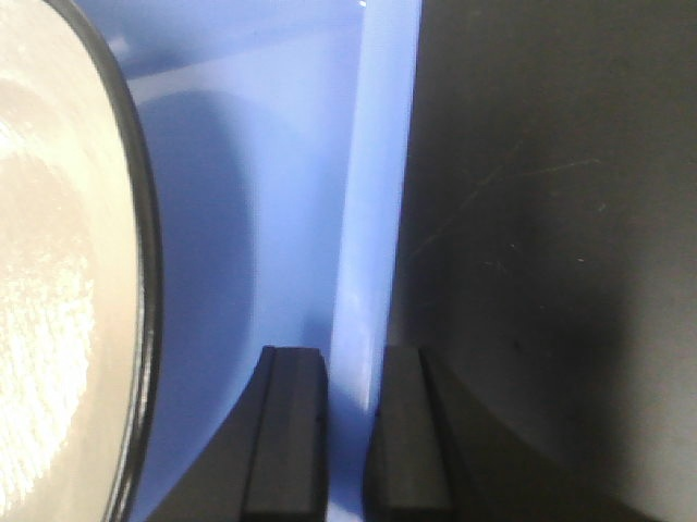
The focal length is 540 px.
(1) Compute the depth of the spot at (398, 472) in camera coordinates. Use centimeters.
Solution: 7.5 cm
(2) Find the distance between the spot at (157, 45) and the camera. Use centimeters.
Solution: 19.1 cm
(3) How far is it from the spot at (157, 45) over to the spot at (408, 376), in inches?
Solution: 6.1 in
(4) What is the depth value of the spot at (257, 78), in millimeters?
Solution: 182 mm
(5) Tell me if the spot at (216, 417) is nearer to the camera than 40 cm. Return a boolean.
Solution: true
